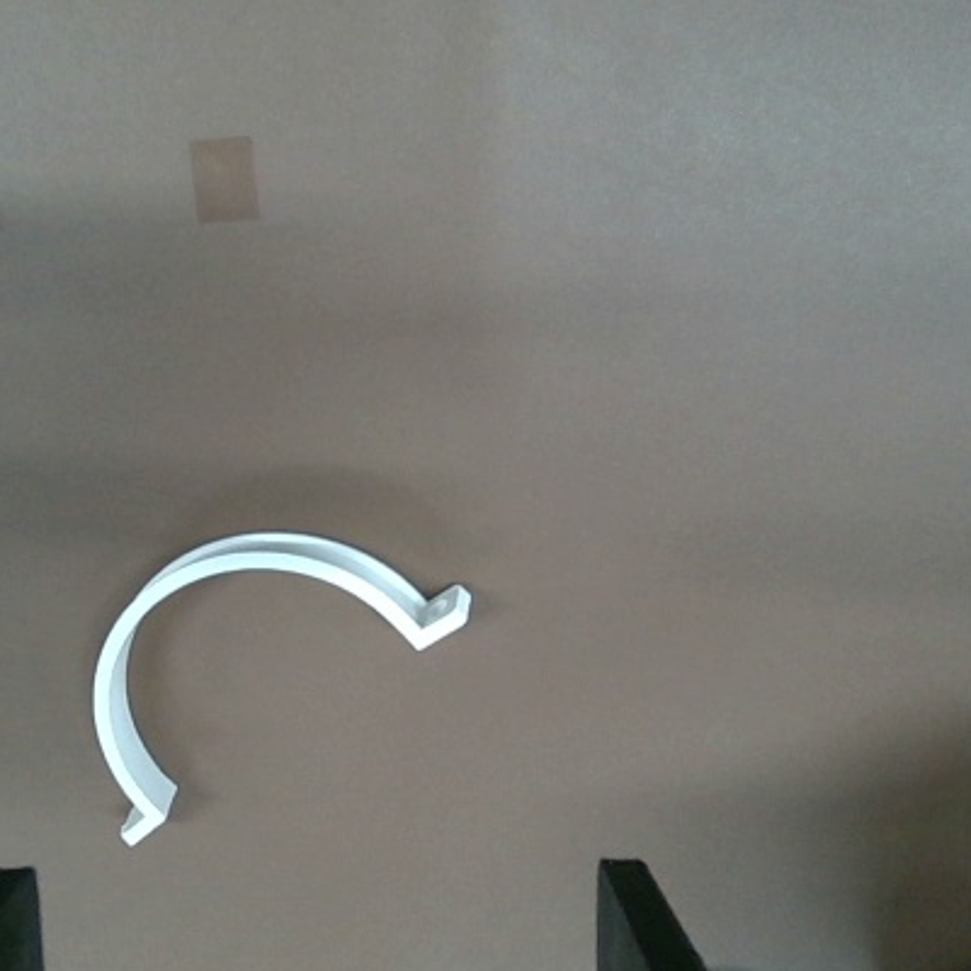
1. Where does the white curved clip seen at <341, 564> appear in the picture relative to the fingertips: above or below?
above
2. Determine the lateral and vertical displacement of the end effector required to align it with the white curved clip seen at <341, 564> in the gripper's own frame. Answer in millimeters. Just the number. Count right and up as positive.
(-8, 26)
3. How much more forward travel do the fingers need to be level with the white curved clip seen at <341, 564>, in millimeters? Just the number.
231
